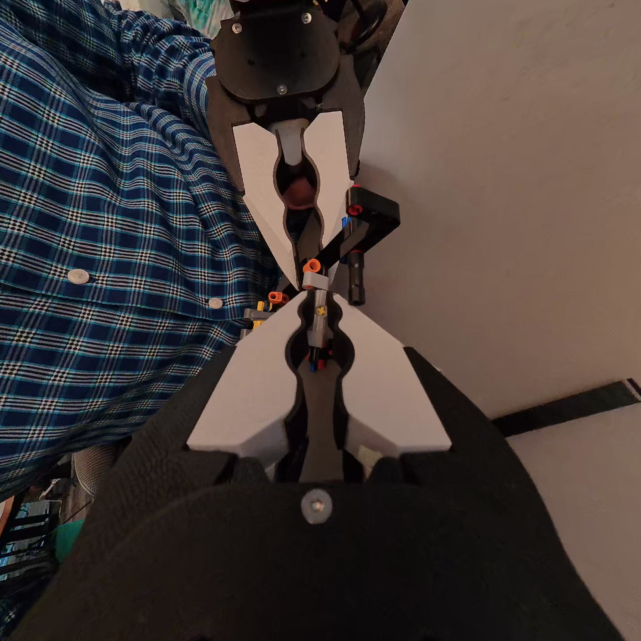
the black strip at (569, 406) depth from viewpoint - 4.2 inches
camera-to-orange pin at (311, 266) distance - 5.9 inches
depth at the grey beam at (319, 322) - 5.4 inches
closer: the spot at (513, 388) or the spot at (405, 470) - the spot at (405, 470)
